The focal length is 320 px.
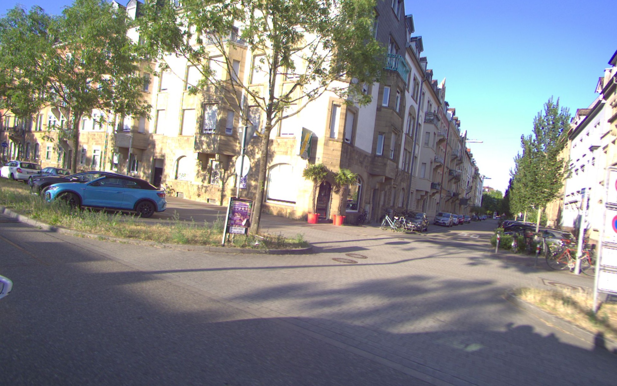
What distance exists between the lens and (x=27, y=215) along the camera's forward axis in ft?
28.3

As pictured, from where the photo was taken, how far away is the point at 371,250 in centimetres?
1237

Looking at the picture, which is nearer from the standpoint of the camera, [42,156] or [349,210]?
[349,210]

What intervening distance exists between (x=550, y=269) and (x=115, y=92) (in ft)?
70.6

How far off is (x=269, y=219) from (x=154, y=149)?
15.6 meters

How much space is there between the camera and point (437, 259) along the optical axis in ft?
38.3

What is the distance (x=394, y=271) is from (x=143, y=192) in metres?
10.5

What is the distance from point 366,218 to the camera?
23675 millimetres

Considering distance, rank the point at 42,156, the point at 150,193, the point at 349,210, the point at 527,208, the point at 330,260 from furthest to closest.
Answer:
the point at 42,156, the point at 527,208, the point at 349,210, the point at 150,193, the point at 330,260

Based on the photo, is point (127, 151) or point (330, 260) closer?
point (330, 260)

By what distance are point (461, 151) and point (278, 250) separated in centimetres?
6876

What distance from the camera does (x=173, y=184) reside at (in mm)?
26239

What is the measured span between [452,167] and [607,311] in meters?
58.1

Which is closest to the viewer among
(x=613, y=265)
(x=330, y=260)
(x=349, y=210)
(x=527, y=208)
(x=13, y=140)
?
(x=613, y=265)

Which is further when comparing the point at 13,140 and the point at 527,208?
the point at 13,140

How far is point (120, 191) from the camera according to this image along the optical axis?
12.8 m

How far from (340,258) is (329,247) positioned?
1.97 m

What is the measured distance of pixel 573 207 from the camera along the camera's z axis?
105ft

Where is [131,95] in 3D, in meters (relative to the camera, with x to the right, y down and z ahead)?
(-8.95, -5.11, 15.93)

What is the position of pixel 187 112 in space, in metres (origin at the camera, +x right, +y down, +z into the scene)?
(-10.05, -7.04, 25.98)

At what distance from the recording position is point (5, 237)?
628 cm

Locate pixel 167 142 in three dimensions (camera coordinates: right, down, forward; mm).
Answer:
(-12067, -4824, 26807)

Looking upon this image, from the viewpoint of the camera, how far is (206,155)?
79.1ft
